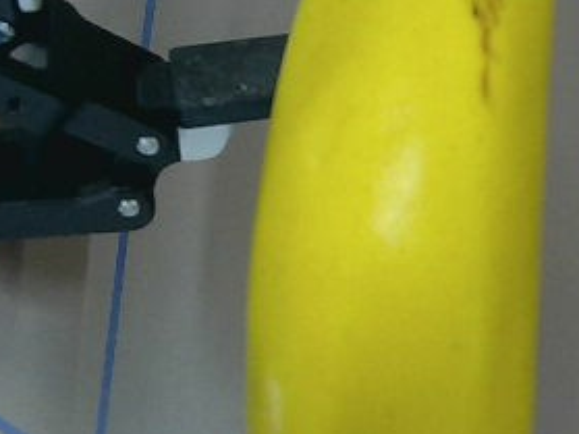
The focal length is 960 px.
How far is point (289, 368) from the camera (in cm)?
13.0
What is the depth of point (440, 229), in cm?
12.6
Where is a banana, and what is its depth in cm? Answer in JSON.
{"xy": [393, 283], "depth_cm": 12.5}
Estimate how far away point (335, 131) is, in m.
0.132
